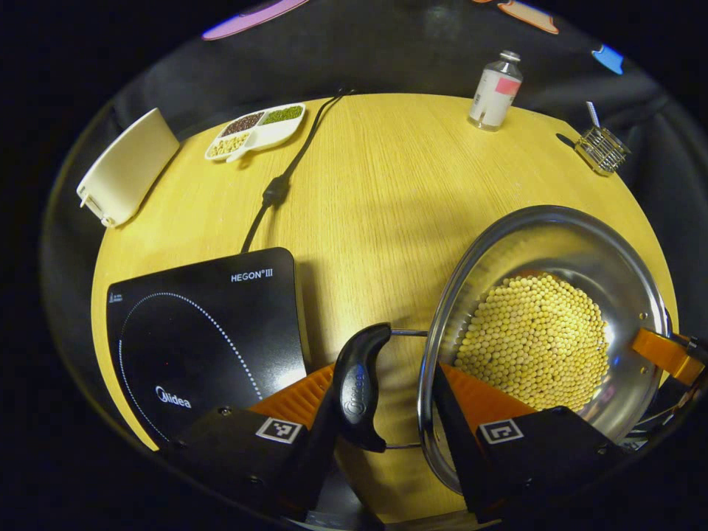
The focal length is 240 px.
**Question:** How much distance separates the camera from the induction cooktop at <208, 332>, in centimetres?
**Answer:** 14.1 cm

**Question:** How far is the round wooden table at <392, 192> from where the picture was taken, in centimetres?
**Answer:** 23.6 cm

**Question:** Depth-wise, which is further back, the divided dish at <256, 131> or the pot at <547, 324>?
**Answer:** the divided dish

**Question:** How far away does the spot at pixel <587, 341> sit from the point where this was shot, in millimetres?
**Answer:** 133 mm

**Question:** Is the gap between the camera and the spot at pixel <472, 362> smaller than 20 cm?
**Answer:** yes

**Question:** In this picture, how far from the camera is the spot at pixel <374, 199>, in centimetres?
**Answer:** 23.3 cm

